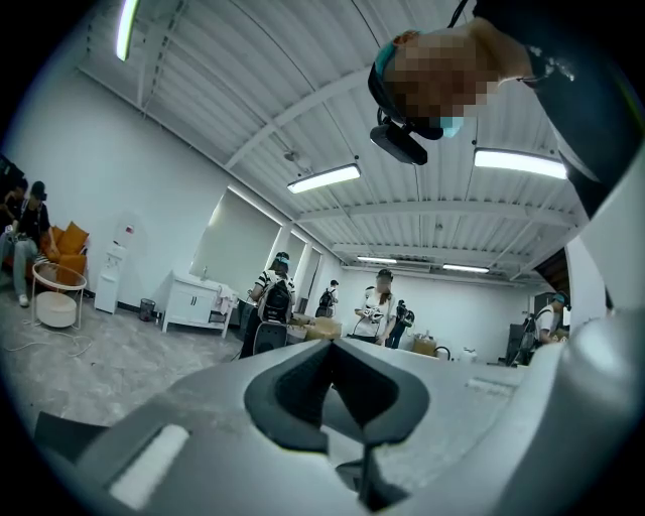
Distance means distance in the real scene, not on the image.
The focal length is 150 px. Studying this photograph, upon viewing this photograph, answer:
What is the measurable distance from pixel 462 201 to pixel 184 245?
4231 mm

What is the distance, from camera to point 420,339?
3334 millimetres

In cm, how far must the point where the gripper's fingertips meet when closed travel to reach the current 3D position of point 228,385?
8.0

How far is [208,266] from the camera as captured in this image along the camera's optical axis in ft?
7.290

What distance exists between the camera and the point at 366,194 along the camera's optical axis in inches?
91.13

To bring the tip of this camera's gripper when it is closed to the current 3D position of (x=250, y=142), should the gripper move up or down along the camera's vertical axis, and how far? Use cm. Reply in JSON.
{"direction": "up", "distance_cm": 157.6}

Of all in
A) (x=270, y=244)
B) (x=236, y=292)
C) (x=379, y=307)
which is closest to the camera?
(x=379, y=307)

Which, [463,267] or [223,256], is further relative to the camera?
[463,267]

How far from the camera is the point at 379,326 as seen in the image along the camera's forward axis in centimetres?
145.4

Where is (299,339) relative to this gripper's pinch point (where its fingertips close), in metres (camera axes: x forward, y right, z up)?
(2.445, -0.478, -1.371)

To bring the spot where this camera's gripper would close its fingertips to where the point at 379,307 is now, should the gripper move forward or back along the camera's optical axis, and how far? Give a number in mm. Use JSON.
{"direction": "forward", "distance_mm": 1388}

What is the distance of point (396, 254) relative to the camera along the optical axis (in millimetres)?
3879

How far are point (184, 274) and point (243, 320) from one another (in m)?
1.197

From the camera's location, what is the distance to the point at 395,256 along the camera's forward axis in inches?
160.02

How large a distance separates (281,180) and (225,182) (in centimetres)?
103.4

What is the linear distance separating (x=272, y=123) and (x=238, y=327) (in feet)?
10.778

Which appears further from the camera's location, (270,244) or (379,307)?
(270,244)

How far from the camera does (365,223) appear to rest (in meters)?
3.161

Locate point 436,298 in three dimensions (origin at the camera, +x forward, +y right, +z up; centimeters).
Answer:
(355.5, 305.0, -104.1)

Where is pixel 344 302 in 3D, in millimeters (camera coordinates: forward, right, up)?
(4560, 569, -1297)

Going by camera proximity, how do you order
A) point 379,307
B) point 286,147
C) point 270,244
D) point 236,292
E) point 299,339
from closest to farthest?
1. point 379,307
2. point 286,147
3. point 236,292
4. point 299,339
5. point 270,244

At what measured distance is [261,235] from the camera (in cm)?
309.2

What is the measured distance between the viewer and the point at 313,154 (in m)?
1.795

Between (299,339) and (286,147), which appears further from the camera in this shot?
(299,339)

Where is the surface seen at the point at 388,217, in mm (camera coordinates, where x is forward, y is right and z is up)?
(2717, 1201, 840)

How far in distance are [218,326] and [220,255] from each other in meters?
1.213

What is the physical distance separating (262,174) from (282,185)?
420mm
